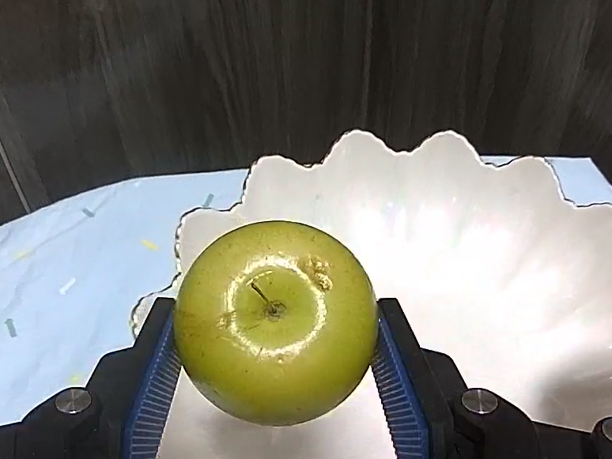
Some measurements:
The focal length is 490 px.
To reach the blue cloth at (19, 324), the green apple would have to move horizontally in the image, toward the left.
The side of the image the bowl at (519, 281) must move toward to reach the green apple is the left.
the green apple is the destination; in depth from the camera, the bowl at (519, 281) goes closer
